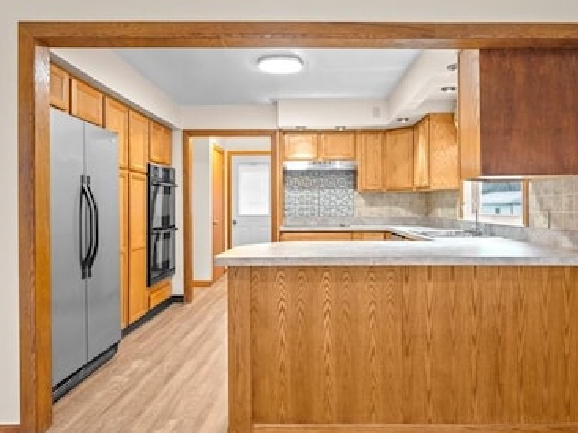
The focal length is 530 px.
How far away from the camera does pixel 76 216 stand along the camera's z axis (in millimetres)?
3327

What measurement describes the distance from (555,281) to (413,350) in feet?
2.50

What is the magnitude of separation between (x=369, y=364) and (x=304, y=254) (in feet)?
2.05

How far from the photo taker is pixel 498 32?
2489mm

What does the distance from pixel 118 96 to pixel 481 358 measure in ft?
11.0

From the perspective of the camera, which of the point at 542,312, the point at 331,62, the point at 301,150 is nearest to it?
the point at 542,312

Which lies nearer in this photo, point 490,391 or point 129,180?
point 490,391

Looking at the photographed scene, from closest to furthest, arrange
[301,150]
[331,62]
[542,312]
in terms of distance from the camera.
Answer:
[542,312] → [331,62] → [301,150]

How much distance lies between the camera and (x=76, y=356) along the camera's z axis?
333cm

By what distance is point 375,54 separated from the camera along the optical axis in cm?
400

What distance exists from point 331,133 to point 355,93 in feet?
2.45

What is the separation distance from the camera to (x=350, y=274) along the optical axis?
257cm

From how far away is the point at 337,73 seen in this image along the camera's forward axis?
4606mm

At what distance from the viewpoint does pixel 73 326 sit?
331 centimetres

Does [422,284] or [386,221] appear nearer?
[422,284]

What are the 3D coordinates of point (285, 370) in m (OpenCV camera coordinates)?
(-0.01, 0.75, 2.59)

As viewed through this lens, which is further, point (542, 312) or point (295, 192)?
point (295, 192)

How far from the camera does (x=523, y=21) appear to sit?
2503 mm

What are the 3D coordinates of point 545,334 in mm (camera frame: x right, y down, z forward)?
(1241, 569, 2517)

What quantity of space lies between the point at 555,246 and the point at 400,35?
1494mm

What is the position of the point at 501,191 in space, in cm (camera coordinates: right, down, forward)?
(163, -19, 399)

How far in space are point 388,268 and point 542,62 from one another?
1.30 m

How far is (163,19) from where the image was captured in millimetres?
2565
